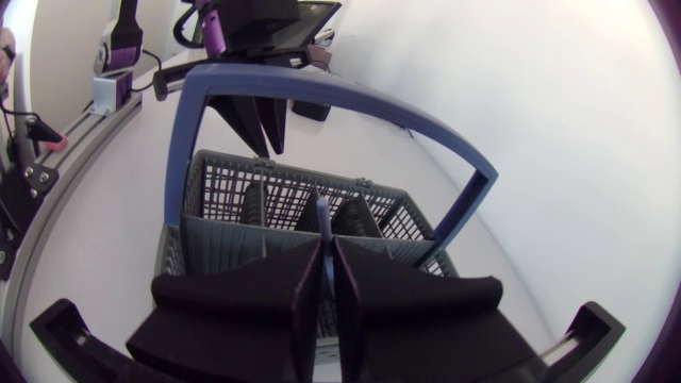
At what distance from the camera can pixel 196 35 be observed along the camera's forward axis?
200.8 centimetres

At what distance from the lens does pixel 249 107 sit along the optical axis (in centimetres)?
18.4

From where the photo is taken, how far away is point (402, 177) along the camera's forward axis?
59.3 cm

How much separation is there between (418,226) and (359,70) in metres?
1.484

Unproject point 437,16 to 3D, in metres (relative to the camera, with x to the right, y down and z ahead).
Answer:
(0.499, -0.760, 0.860)

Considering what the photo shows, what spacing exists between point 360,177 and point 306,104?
0.863 ft

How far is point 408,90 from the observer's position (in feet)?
3.345

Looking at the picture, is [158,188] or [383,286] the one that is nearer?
[383,286]

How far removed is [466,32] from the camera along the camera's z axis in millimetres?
711

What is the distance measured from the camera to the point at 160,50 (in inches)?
71.01

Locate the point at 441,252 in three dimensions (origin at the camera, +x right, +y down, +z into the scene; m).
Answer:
(0.106, 0.070, 0.208)

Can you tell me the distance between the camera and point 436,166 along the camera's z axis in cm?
78.9

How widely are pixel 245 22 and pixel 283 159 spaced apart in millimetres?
306

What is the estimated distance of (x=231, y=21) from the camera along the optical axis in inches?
6.17

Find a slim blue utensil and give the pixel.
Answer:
(325,217)

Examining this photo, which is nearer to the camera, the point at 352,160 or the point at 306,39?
the point at 352,160

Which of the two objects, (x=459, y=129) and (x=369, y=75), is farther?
(x=369, y=75)

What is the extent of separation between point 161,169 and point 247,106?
0.704ft
